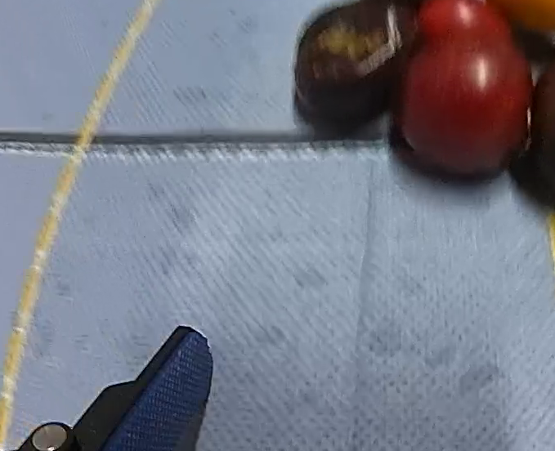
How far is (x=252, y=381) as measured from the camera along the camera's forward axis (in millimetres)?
121

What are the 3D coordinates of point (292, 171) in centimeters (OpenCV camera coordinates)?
(0.4, -1.6, 15.0)

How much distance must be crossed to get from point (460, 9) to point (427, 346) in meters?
0.10

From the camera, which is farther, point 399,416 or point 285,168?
point 285,168

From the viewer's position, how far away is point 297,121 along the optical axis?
0.16 metres

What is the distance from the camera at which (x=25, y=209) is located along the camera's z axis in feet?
0.54

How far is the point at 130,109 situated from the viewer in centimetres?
17.7

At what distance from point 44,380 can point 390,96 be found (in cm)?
13.3

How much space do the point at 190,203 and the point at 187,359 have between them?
0.06 metres

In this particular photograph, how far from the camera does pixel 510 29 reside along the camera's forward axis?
14.4 centimetres

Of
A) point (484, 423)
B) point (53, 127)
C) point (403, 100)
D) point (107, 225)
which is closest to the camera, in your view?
point (484, 423)

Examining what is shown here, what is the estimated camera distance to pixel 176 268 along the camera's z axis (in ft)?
0.46

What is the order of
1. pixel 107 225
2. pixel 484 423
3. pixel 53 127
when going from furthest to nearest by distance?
1. pixel 53 127
2. pixel 107 225
3. pixel 484 423

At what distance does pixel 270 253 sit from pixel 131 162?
61 mm

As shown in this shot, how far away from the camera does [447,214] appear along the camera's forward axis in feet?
0.44

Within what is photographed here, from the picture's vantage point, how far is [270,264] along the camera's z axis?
13.6cm

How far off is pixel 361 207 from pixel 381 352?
42 millimetres

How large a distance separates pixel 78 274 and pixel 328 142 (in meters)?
0.09

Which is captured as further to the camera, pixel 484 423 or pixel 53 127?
pixel 53 127

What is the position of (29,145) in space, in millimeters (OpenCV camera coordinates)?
(-100, -28, 180)

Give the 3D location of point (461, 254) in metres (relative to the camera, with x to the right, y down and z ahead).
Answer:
(0.048, 0.008, 0.126)

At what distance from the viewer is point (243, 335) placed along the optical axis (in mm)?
127
